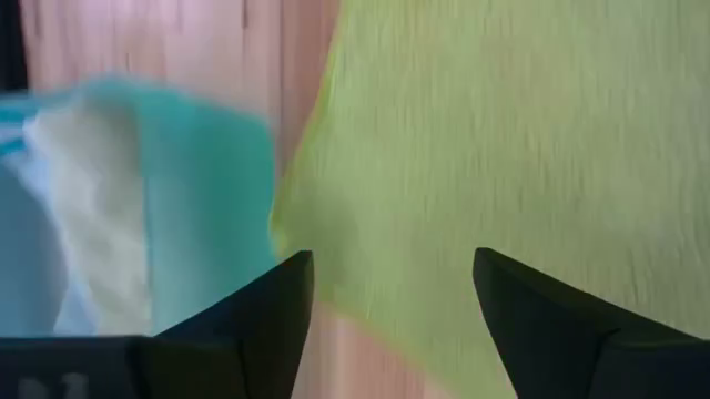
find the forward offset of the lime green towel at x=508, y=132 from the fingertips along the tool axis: 2.5 centimeters
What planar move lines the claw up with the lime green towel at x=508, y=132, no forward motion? Right: 4.0 centimeters / up: 3.7 centimeters
